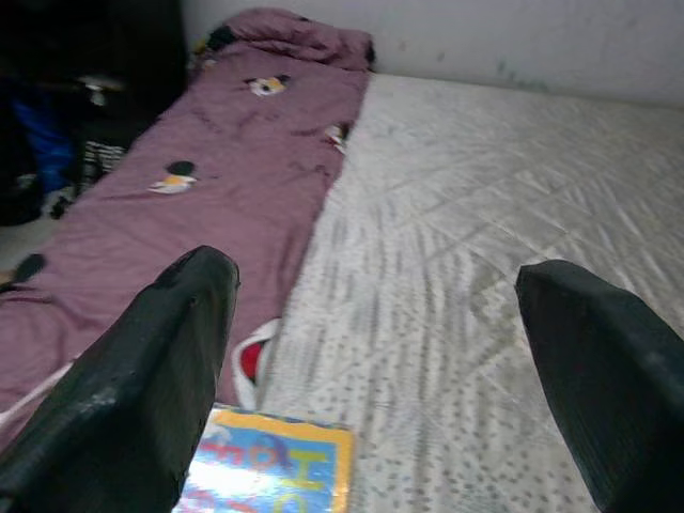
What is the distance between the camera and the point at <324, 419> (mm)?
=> I'd estimate 513 mm.
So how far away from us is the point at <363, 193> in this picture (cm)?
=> Maybe 86.6 cm.
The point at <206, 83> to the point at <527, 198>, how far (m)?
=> Somewhere around 0.841 m.
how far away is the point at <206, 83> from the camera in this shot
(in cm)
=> About 114.1 cm.
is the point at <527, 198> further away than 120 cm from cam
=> Nope
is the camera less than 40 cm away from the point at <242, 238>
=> Nope
